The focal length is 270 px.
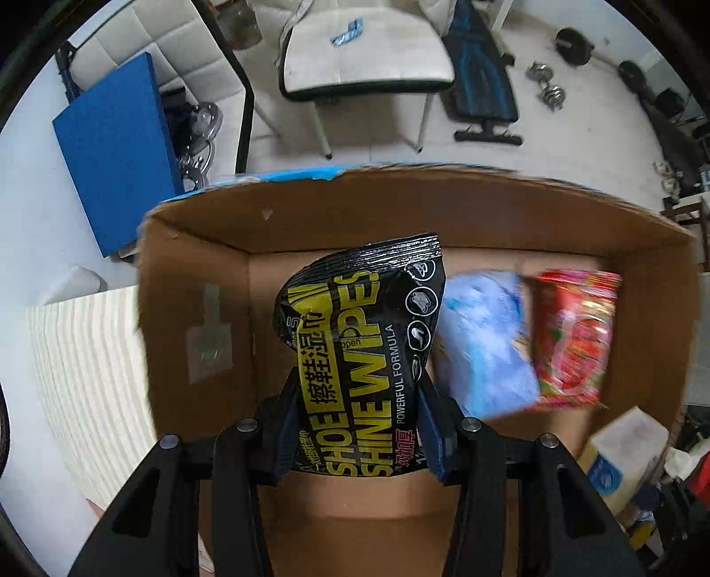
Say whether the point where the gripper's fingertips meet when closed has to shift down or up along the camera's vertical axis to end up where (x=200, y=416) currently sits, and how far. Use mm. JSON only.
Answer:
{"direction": "down", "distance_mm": 29}

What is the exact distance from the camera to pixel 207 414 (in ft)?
0.413

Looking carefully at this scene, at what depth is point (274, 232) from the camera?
0.437 ft

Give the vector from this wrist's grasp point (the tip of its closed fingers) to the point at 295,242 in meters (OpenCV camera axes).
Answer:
(-0.036, -0.068, 0.023)

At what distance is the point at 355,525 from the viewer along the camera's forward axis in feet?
0.589

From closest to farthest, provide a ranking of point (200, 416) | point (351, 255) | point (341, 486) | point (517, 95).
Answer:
point (351, 255), point (200, 416), point (341, 486), point (517, 95)

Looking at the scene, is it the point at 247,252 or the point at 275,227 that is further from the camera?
the point at 247,252

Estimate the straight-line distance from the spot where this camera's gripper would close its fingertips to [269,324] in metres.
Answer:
0.085

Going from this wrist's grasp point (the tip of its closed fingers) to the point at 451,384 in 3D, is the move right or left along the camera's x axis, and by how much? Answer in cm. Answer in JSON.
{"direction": "right", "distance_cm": 6.0}

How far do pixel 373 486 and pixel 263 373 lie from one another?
0.131 metres

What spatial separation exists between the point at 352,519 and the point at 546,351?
8.48 inches

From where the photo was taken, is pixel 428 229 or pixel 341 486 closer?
pixel 428 229

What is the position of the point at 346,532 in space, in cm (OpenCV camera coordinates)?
(-0.9, 20.0, 17.0)

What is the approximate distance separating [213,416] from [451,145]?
1.046 meters

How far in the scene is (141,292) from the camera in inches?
3.38

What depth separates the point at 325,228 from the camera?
130 mm

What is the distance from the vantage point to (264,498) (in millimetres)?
171

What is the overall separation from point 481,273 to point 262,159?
39.16 inches

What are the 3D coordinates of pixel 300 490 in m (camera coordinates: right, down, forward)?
(-0.049, 0.166, 0.192)

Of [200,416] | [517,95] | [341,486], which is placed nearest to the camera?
[200,416]

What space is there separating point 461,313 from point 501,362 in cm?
4.0

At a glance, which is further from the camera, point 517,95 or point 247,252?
point 517,95

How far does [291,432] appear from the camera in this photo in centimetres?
8.1

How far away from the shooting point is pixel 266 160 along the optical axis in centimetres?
88.5

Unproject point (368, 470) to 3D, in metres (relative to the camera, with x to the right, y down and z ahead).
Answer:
(0.005, 0.070, 0.097)

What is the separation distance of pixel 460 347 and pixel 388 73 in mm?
631

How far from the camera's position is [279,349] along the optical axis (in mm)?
187
